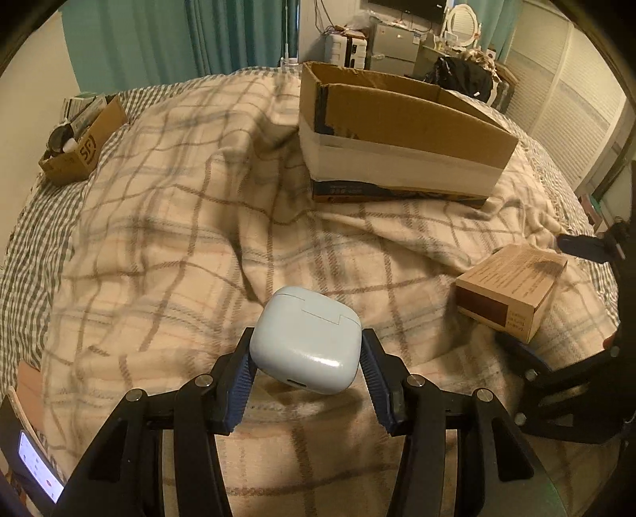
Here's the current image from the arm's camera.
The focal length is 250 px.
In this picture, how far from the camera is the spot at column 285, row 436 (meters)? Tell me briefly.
About 0.100 m.
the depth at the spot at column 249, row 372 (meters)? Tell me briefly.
Roughly 0.092 m from the viewpoint.
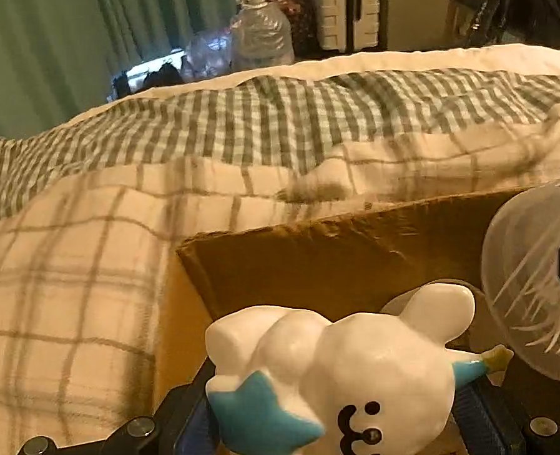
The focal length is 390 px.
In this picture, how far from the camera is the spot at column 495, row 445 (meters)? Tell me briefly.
About 0.061 m.
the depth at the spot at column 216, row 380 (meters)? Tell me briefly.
Roughly 0.087 m from the viewpoint.
